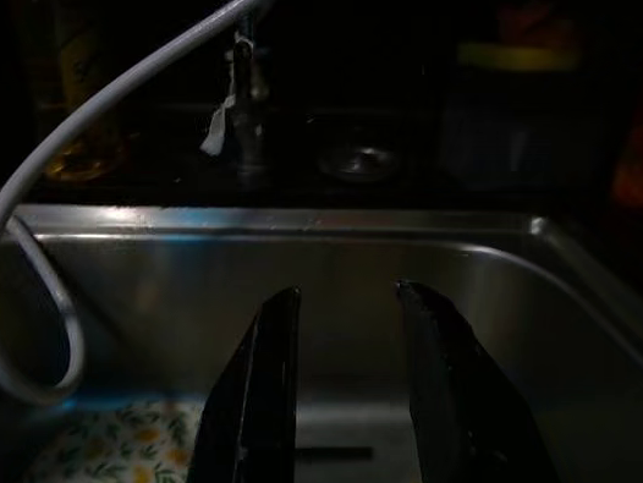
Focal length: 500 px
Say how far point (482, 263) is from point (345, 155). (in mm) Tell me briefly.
Around 155 mm, point to point.
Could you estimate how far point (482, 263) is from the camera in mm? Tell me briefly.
Around 400 mm.
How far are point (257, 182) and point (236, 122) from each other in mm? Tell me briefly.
approx 54 mm
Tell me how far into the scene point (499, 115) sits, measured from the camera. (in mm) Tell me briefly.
Around 406 mm.
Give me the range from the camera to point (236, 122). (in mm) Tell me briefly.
Roughly 396 mm from the viewpoint.
